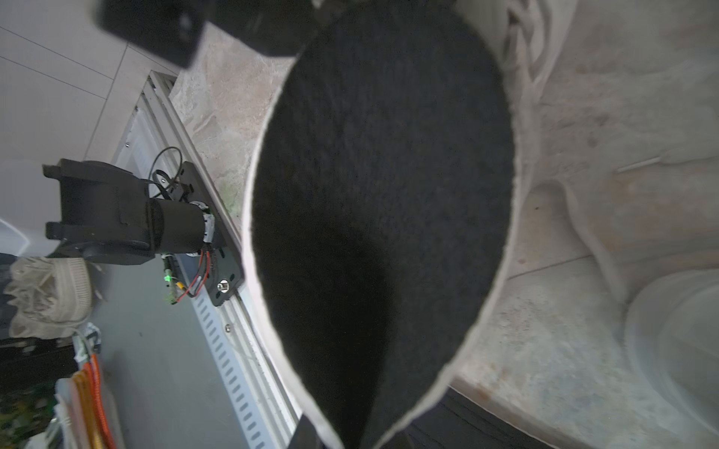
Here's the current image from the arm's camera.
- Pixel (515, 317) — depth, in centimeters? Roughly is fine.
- Roughly 18 centimeters.
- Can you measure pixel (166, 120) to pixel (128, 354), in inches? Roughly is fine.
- Roughly 16 inches.
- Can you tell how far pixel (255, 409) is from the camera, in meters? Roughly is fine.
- Roughly 0.30 meters.
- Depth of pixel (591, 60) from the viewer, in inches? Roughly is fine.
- Roughly 6 inches.
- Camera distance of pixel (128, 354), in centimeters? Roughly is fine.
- Roughly 46 centimeters.
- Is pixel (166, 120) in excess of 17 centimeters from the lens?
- Yes.
